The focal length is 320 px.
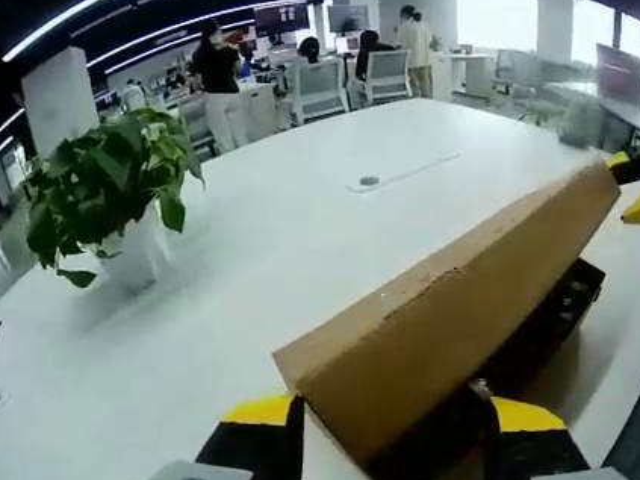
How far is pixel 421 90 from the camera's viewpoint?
323.2 centimetres

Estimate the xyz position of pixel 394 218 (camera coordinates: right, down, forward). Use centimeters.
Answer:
(12.4, -3.6, 52.8)

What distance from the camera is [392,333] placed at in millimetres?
110

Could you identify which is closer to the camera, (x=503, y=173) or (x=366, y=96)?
(x=503, y=173)

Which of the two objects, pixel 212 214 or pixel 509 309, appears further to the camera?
pixel 212 214

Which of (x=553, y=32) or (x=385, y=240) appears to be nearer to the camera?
(x=385, y=240)

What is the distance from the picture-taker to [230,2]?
188.57 inches

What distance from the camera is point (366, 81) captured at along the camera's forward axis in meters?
2.776

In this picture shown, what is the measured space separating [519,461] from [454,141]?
2.800 ft

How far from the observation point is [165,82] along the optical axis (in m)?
5.126

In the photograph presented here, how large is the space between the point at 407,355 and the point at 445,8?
594.1 cm

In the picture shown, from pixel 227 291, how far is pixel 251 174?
0.435 m

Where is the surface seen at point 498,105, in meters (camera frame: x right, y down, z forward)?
(2.386, -1.952, 3.674)

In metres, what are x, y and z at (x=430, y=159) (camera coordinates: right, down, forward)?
(0.254, -0.192, 0.703)

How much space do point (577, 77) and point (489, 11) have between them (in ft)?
5.879

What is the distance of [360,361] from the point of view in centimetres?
10.6

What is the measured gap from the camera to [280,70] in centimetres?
281.1

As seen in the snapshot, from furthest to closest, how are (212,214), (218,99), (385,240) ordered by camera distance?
1. (218,99)
2. (212,214)
3. (385,240)

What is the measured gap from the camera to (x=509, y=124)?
87.2 centimetres

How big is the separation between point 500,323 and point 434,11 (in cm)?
602.2

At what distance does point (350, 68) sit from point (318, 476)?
3.618 m

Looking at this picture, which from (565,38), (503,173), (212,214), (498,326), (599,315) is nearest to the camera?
(498,326)

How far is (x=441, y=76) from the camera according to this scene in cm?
346.6
